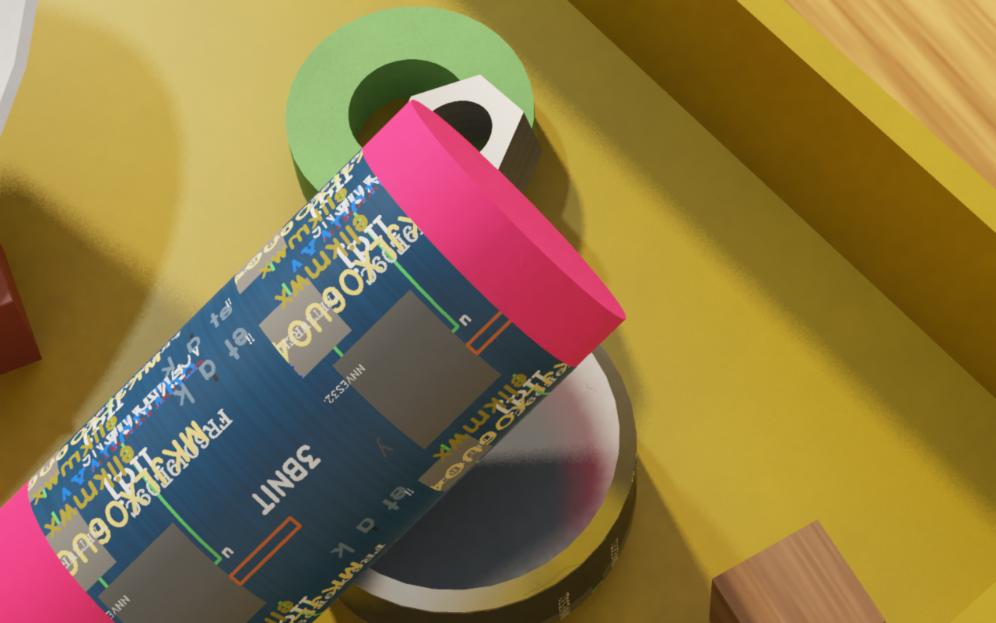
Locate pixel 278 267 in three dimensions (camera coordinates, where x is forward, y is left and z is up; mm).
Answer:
(545, 47, 9)

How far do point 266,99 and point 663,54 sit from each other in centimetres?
10.8

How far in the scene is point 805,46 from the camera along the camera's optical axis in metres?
0.606

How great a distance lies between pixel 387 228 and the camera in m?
0.534

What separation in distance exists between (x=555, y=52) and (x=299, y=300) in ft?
0.587

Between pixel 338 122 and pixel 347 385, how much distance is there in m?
0.147

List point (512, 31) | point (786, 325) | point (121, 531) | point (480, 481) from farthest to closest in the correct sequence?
point (512, 31), point (786, 325), point (480, 481), point (121, 531)

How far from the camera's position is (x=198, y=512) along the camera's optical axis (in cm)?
53.8

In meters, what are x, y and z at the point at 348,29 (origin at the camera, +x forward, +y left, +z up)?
(0.677, 0.039, 0.075)

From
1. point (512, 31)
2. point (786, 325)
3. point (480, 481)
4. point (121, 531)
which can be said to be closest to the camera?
point (121, 531)

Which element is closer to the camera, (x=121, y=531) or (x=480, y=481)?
(x=121, y=531)

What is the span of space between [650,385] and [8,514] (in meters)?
0.171

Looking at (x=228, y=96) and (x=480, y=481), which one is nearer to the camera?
(x=480, y=481)

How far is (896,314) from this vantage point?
654mm

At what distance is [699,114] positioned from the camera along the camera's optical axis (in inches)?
26.67

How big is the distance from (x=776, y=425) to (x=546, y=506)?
75 millimetres

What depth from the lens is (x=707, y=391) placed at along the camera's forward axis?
0.647m

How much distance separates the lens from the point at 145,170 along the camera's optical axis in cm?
68.3

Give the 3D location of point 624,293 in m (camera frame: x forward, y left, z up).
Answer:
(0.660, -0.033, 0.005)

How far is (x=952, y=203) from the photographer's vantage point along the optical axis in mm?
590

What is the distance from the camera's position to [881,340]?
0.650 meters

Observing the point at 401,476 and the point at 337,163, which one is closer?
the point at 401,476

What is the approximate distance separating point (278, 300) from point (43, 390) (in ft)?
0.450
